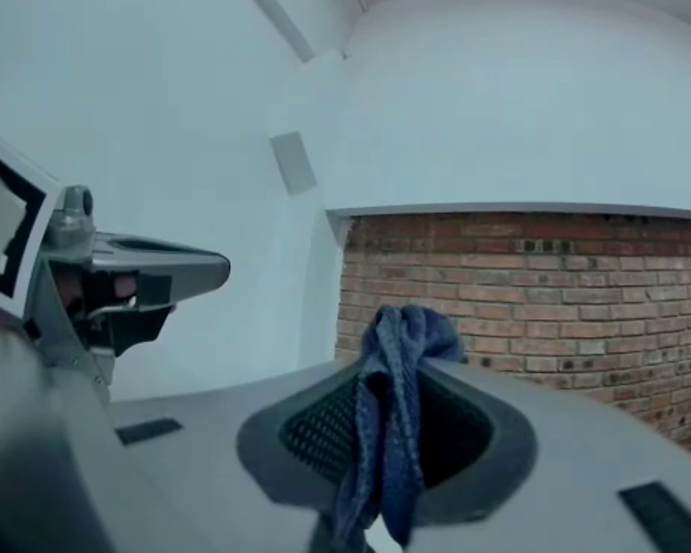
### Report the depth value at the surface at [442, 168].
Roughly 25.2 inches.

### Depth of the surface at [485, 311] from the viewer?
Roughly 26.5 inches.

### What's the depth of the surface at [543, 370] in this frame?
Roughly 21.7 inches.

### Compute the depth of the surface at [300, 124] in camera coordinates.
Roughly 27.5 inches.

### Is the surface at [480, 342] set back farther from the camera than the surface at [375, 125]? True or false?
False.

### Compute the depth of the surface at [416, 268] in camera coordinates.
Roughly 31.9 inches.

